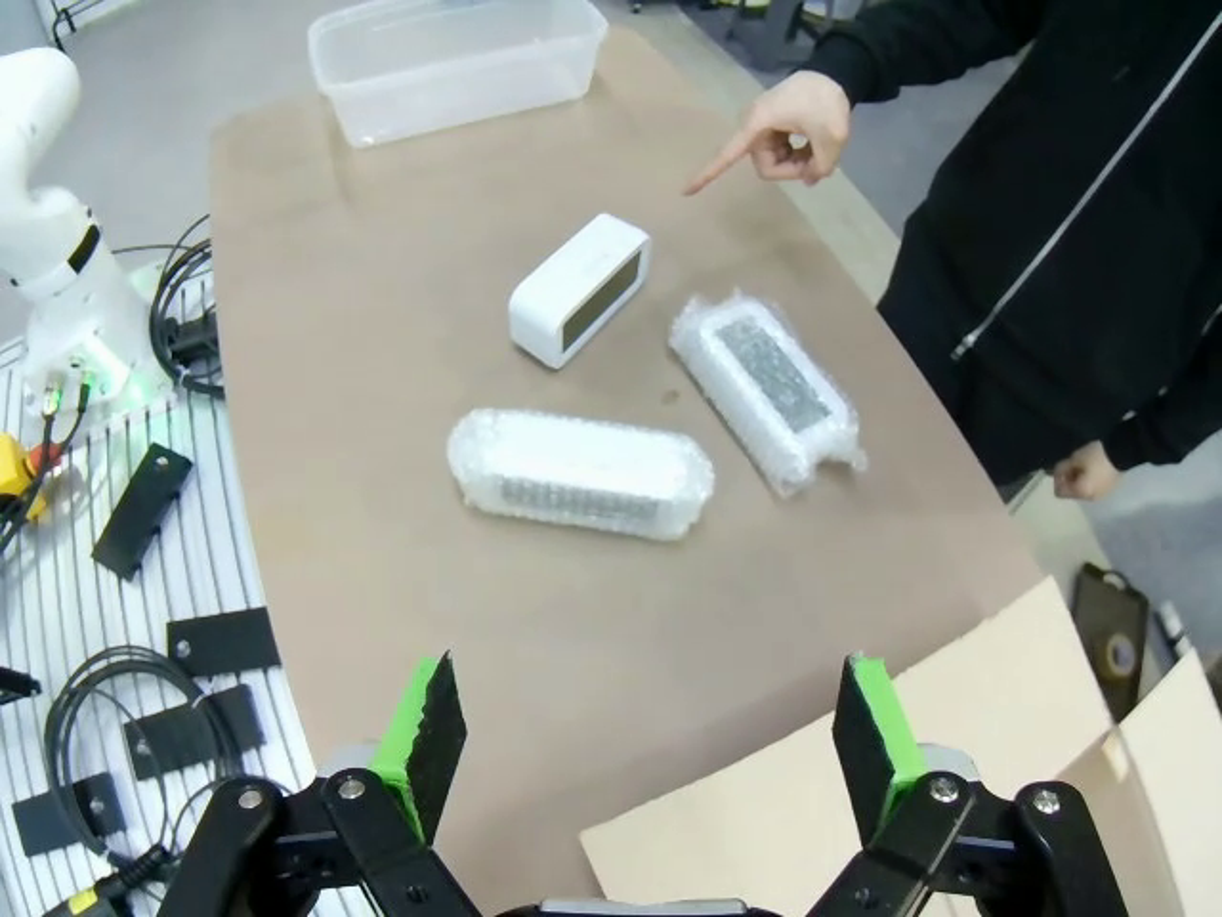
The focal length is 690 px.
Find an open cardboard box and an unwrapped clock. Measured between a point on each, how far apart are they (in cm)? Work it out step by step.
Open cardboard box: at (1012, 703), depth ≈ 36.0 cm
Unwrapped clock: at (579, 287), depth ≈ 52.7 cm
Gap in the image plane ≈ 39.3 cm
Depth gap = 52.7 - 36.0 = 16.7 cm
Total distance = √(gap in the image plane² + depth gap²) = √(39.3² + 16.7²) = 42.7 cm
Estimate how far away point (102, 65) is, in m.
2.249
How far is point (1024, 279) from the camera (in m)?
0.567
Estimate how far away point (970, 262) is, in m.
0.620
